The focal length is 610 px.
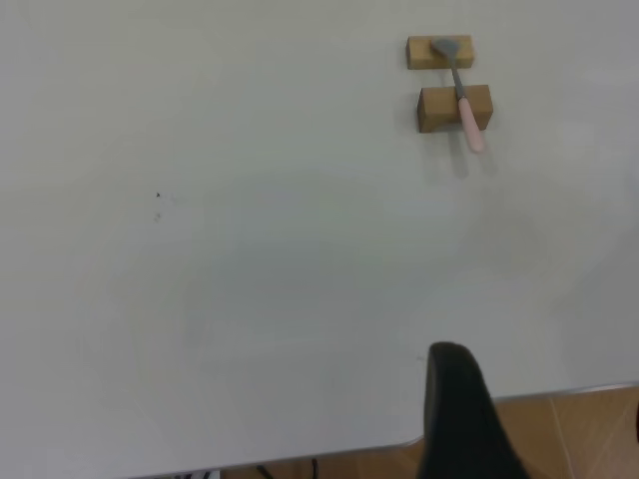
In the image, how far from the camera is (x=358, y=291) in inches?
19.72

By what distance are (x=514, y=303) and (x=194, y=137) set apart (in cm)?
32.0

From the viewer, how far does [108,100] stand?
58.4 centimetres

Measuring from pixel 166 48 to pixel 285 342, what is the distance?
0.329 metres

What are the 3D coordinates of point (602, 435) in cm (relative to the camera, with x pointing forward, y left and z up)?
(131.8, -58.9, -40.4)

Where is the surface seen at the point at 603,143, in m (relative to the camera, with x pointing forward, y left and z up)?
(0.570, -0.256, 0.096)

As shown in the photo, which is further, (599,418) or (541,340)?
(599,418)

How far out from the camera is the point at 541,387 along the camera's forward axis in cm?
46.9

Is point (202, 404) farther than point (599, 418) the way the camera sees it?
No

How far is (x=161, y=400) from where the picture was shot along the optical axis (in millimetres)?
460

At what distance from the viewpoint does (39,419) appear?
0.453 meters

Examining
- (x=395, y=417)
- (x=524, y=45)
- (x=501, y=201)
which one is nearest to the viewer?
(x=395, y=417)

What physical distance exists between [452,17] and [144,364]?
0.457 metres

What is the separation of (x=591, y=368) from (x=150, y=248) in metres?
0.366

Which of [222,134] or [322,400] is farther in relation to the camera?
[222,134]

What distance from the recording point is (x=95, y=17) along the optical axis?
0.630 m

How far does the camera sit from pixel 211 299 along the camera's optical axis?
496 mm

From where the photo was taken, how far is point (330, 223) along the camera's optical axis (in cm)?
52.9

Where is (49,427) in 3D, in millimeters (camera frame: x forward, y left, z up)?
(450, 202, -132)

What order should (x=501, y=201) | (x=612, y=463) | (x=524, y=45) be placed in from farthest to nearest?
(x=612, y=463), (x=524, y=45), (x=501, y=201)

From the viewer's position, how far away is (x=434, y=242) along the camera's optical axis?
52.2 cm

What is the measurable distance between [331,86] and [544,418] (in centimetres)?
101.6

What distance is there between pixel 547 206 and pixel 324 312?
0.220 m
